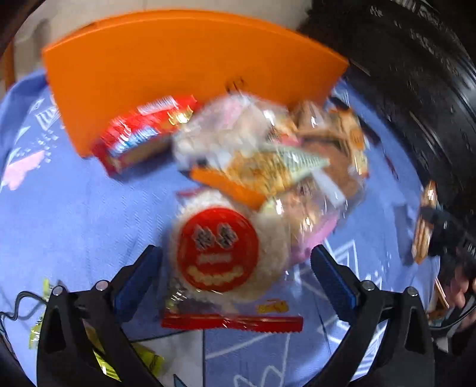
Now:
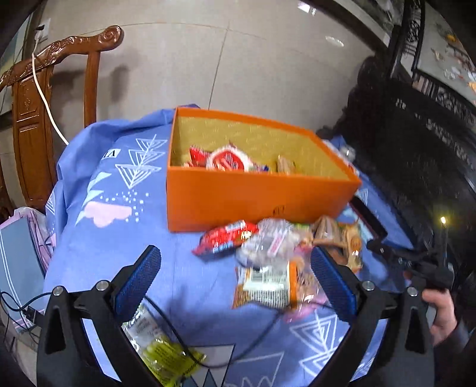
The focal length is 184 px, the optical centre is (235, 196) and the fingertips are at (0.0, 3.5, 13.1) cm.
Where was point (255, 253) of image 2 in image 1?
[197, 138]
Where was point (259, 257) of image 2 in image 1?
[204, 141]
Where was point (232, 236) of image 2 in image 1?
[152, 121]
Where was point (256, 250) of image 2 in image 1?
[198, 132]
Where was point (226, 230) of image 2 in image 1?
[139, 112]
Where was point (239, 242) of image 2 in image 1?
[168, 130]
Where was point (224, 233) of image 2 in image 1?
[136, 117]
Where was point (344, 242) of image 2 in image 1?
[341, 132]
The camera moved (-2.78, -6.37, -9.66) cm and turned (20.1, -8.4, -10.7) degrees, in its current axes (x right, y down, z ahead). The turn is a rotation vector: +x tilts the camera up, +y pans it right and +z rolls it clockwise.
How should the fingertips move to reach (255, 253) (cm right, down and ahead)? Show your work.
In image 1: (197, 138)
Lens distortion: small
Corrected for the turn = (197, 138) rotated by (-20.1, 8.4, 10.7) degrees = (231, 201)
Parallax in y = 201 − 253 = -52 px
Pixels from centre = 201 − 196 = 5 px
Depth = (focal length × move down − pixels from centre × move ahead) ÷ parallax = (184 × (-6.37) − 5 × (-9.66)) ÷ (-52) = (-1172.08 − (-48.3)) ÷ (-52) = -1123.78 ÷ (-52) = 21.6 cm
Right of the camera ≈ 2.4 cm
Down from the camera ≈ 6.9 cm
Offset = (right, down, depth) − fingertips = (2.4, 6.9, 21.6) − (0.0, 3.5, 13.1) = (2.4, 3.4, 8.5) cm
Between the fingers? no
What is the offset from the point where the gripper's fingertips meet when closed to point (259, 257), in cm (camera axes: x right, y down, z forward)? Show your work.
In image 1: (204, 141)
Lens distortion: too large to triangulate
Depth by eye ≈ 21.4 cm
Right of the camera ≈ 2.9 cm
Down from the camera ≈ 7.4 cm
Offset = (right, down, depth) − fingertips = (2.9, 7.4, 21.4) − (0.0, 3.5, 13.1) = (2.9, 3.9, 8.3) cm
Between the fingers? no
